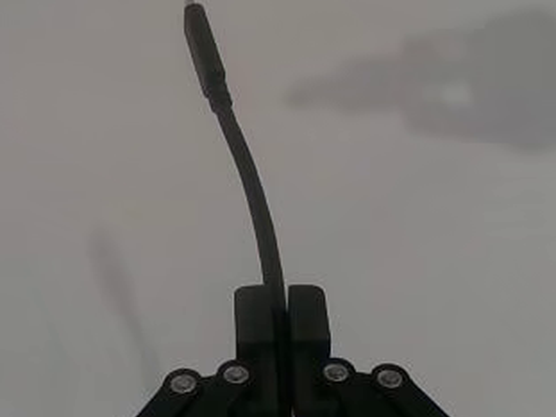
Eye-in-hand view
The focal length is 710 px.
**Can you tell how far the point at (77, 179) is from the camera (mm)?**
314 mm

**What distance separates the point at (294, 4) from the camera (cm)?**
38.3 cm

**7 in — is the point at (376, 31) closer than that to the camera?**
No

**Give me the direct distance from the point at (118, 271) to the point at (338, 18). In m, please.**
0.180 m

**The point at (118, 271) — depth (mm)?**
274 mm

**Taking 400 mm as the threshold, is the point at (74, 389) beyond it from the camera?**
No

